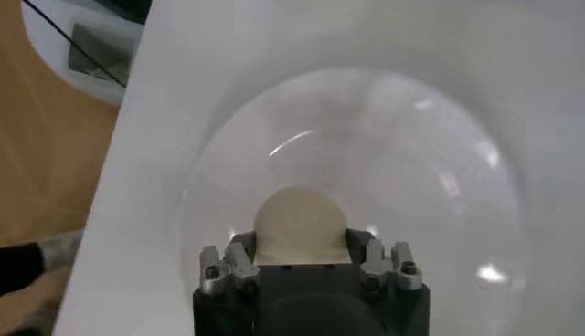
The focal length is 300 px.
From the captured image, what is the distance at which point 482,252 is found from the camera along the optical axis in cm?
28.4

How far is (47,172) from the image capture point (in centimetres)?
102.6

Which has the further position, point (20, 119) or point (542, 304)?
point (20, 119)

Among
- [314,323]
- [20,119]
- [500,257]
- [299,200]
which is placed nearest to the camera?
[314,323]

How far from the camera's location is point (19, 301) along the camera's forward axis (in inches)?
41.13

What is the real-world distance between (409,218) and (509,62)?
0.610 ft

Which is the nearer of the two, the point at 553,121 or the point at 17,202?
the point at 553,121

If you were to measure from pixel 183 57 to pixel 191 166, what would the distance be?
106mm

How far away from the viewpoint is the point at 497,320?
278 millimetres

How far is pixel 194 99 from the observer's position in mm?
292

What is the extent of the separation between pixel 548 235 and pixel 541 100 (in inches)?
5.30

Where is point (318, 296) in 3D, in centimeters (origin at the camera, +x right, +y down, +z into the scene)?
(1.1, 5.5, 13.5)

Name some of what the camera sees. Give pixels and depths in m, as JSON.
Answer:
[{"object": "plate", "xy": [429, 173], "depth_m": 0.287}]

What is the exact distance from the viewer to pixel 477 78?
0.297 m

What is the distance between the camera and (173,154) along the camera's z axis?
0.292 metres

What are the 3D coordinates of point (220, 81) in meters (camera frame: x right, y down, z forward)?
(-0.072, -0.089, 0.292)

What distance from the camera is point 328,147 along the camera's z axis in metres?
0.286

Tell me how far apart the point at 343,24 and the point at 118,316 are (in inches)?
14.20
